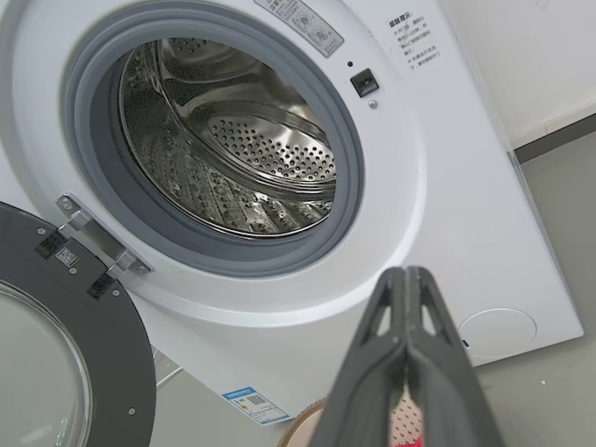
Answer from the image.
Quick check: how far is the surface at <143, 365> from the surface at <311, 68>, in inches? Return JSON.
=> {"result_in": 17.1}
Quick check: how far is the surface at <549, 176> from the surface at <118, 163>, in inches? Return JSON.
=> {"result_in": 33.4}
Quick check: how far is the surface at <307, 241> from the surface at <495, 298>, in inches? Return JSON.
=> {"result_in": 10.5}
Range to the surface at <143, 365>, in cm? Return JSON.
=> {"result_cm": 61.4}
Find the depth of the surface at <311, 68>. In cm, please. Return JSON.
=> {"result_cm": 45.3}
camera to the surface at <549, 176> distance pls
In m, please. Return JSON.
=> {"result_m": 0.919}
